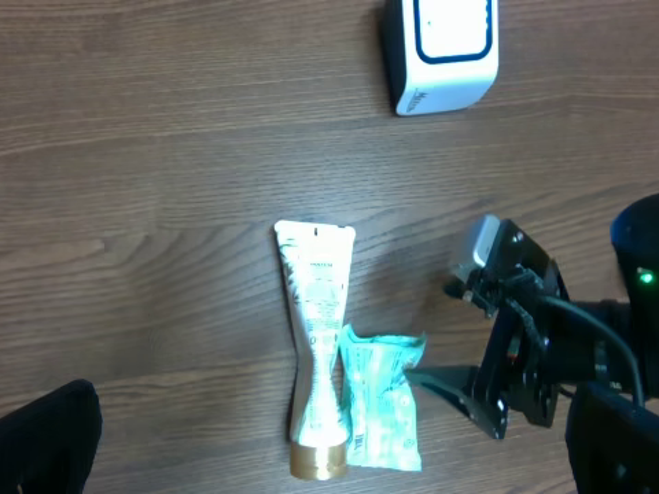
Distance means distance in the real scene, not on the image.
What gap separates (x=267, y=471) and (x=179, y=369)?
11.9cm

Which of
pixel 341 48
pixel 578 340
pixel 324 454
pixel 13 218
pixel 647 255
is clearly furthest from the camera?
pixel 341 48

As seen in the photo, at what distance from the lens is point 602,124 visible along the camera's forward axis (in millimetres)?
481

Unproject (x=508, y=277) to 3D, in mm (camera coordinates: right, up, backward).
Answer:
(107, -18, -267)

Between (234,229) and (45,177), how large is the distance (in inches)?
6.62

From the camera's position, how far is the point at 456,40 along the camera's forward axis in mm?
384

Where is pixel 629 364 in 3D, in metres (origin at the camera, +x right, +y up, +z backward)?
(0.170, -0.067, -0.252)

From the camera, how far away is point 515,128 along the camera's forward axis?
464mm

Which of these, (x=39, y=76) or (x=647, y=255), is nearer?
(x=647, y=255)

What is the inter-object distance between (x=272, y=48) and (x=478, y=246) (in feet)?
0.944

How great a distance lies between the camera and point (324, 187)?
424 mm

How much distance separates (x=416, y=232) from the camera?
436mm

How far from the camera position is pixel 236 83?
42.0 centimetres

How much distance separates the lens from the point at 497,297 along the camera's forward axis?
0.278m

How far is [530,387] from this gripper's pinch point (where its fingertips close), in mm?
231

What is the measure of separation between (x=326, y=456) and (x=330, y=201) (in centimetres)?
22.1

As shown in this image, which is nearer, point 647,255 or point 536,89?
point 647,255

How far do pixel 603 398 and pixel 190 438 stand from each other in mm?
375

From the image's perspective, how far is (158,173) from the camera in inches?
15.78

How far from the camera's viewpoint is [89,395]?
9.3 cm

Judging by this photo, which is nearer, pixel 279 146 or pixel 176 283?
pixel 176 283

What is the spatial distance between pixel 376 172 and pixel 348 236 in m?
0.075

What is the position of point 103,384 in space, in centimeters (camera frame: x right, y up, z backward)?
(-19.3, -11.8, -37.7)

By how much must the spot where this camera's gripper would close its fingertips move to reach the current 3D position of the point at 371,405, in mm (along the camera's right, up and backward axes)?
(38, -103, -290)

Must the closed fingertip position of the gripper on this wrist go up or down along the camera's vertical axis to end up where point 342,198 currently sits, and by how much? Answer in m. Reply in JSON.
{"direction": "up", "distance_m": 0.080}

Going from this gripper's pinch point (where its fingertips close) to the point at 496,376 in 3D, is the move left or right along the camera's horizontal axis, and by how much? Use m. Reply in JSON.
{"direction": "right", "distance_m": 0.107}

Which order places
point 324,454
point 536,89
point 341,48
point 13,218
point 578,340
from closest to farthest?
point 578,340, point 324,454, point 13,218, point 341,48, point 536,89
